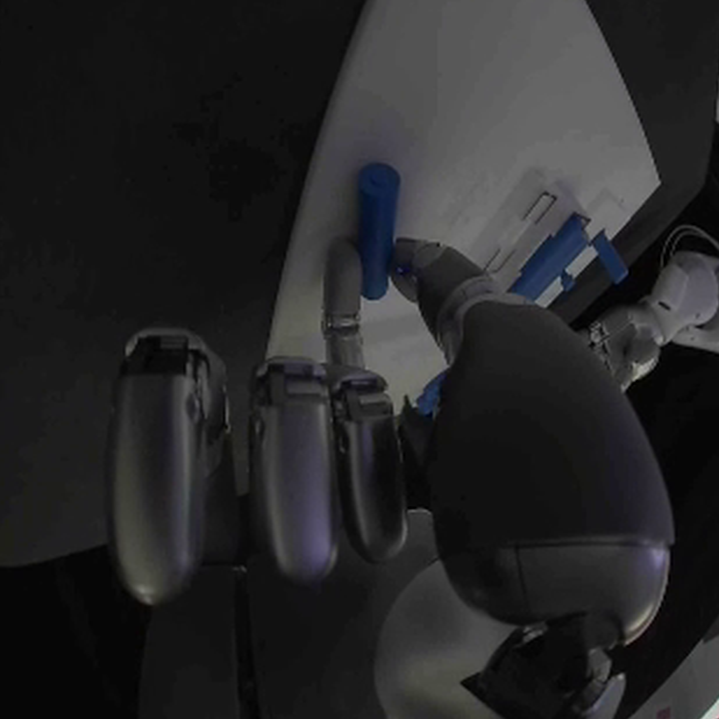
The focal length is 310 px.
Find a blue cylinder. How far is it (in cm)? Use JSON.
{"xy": [378, 182], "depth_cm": 10.1}
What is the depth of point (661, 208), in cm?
39.1
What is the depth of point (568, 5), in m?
0.083
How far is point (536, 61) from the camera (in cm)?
9.8
